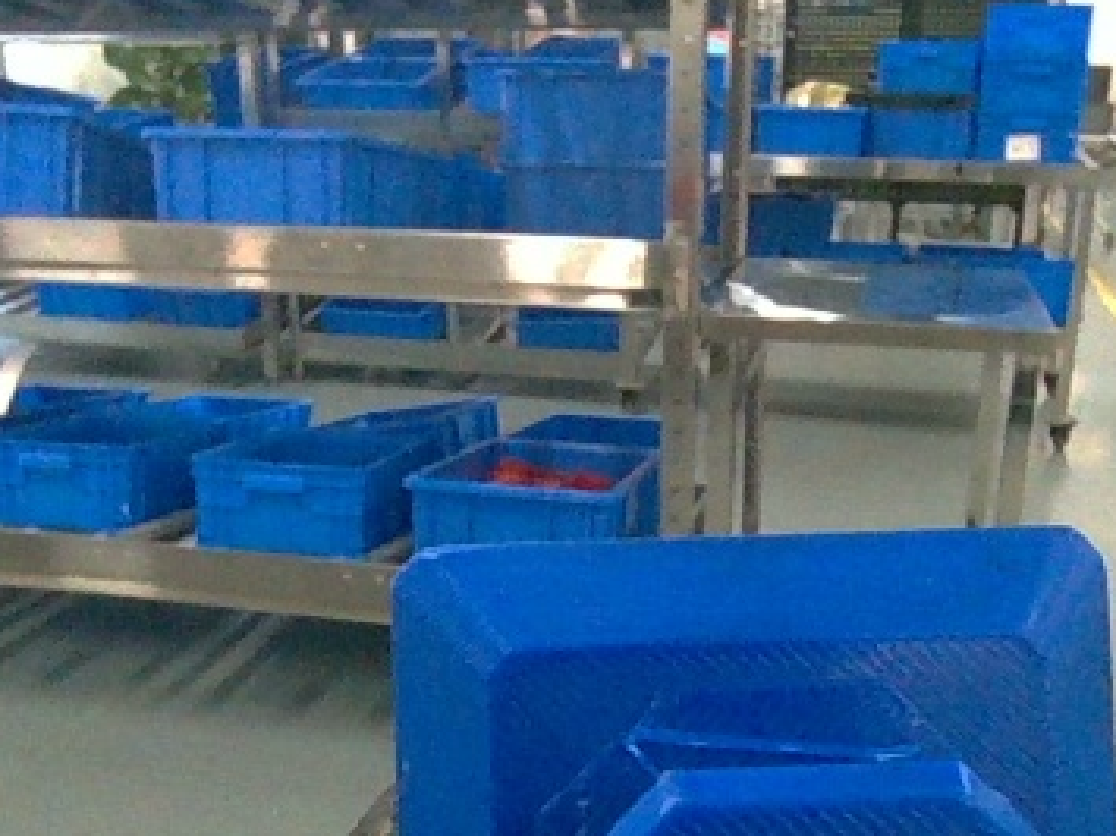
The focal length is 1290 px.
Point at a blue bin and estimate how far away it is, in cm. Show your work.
Position in the image: (460, 510)
Edges: (413, 497), (652, 484)
Apparent size = √((652 - 413)² + (497 - 484)²) = 239 px
Physical size ≈ 39.4 cm
Distance = focal length · physical size / apparent size = 1290 · 39.4 / 239 = 212.7 cm
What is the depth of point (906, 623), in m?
0.076
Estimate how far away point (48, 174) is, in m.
2.013
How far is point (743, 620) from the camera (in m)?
0.076
